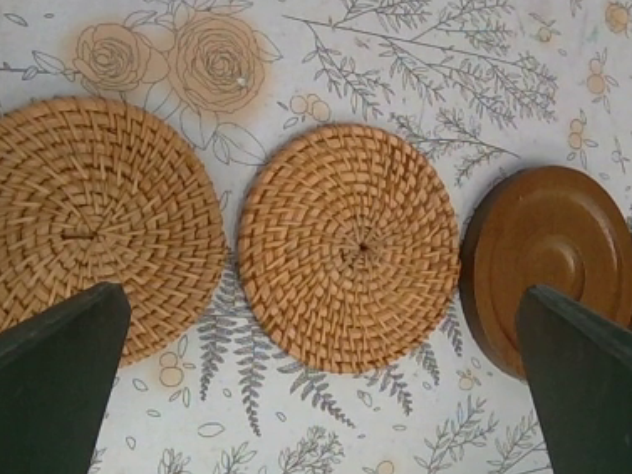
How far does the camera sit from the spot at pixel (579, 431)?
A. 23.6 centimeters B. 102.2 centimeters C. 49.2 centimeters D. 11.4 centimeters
D

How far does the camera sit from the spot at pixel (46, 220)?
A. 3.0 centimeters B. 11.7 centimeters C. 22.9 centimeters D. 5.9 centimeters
C

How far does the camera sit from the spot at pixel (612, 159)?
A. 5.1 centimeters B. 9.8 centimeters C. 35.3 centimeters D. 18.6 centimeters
C

